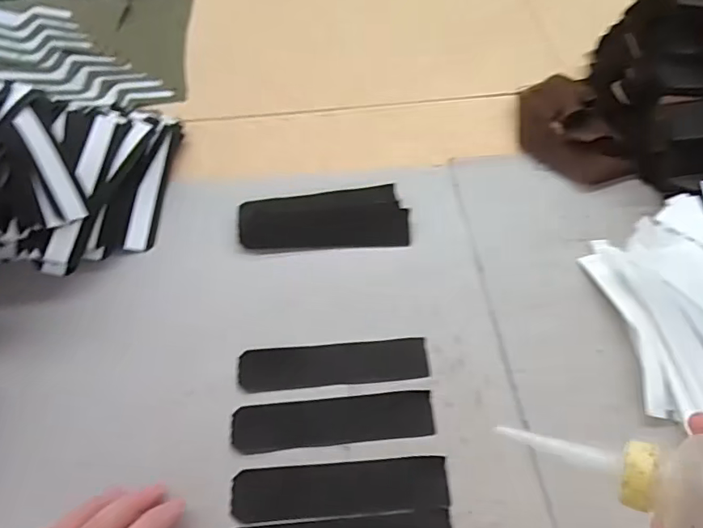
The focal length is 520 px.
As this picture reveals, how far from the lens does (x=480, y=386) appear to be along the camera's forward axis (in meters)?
0.380

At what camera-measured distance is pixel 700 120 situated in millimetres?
455

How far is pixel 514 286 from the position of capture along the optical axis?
42.8cm

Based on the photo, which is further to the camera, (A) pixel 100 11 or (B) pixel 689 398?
(A) pixel 100 11

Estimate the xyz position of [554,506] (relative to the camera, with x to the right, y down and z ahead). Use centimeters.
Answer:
(12.9, 15.4, 33.2)

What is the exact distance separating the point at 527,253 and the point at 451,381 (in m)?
0.139

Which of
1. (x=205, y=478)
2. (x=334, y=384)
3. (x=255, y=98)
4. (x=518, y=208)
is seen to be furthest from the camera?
(x=255, y=98)

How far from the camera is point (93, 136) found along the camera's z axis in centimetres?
44.1

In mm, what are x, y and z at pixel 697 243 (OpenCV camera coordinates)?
(267, -16, 404)

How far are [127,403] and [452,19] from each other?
1.807ft

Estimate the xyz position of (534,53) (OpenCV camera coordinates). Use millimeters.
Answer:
(206, -237, 584)

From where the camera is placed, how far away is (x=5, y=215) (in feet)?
1.253

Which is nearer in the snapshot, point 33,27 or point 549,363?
point 549,363

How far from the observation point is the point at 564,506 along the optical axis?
332 mm

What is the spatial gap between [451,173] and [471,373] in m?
0.197

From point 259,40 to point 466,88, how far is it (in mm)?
258

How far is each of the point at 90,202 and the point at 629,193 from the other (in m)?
0.471

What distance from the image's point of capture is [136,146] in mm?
466

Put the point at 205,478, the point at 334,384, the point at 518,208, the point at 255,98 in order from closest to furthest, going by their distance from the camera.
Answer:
the point at 205,478 → the point at 334,384 → the point at 518,208 → the point at 255,98

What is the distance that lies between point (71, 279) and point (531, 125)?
444 millimetres

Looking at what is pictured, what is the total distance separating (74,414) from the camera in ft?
1.202

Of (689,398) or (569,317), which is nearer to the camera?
(689,398)

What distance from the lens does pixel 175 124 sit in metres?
0.509
